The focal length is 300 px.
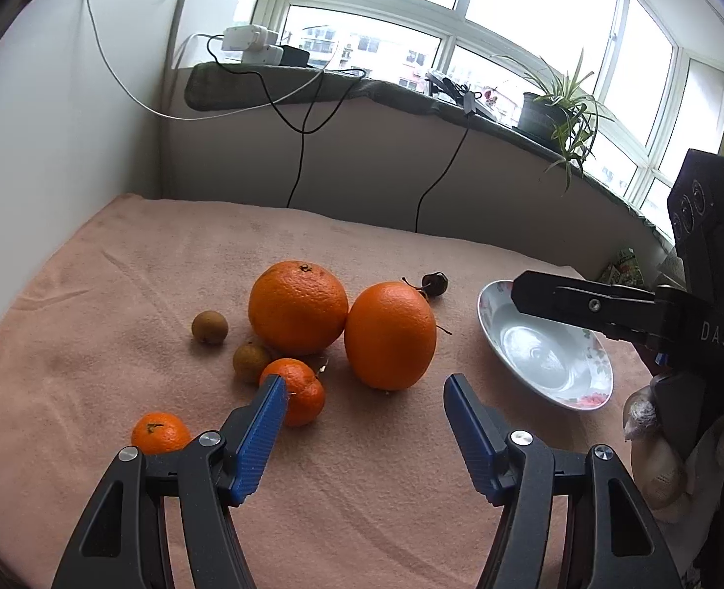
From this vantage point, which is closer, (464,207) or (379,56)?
(464,207)

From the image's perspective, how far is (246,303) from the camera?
0.244 metres

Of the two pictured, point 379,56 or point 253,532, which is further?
point 379,56

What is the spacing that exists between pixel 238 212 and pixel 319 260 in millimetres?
136

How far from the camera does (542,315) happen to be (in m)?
0.110

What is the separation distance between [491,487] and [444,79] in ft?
2.054

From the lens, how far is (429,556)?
0.120 metres

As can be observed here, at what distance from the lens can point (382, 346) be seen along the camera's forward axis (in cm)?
18.4

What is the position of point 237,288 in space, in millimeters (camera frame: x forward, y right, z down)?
(256, -112, -6)

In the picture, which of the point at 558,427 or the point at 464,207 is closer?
the point at 558,427

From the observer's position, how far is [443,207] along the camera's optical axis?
547mm

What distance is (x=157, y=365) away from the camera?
0.175 m

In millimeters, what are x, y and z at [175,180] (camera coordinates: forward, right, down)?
(459, -352, -217)

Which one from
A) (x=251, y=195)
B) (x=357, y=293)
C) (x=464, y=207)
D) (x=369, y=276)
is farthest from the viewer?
(x=464, y=207)

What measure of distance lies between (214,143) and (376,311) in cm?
44.7

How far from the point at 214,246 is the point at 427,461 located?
0.284 metres

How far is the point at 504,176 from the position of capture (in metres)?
0.517

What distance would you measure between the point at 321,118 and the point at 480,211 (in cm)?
35.4

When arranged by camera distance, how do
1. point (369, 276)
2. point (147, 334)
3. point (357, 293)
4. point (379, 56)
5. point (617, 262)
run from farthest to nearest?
point (379, 56)
point (617, 262)
point (369, 276)
point (357, 293)
point (147, 334)

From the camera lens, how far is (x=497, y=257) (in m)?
0.432

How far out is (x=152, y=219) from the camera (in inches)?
11.88

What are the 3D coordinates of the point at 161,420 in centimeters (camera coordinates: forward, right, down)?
(12.6, -11.0, 6.7)

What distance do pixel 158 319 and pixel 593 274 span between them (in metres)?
1.050
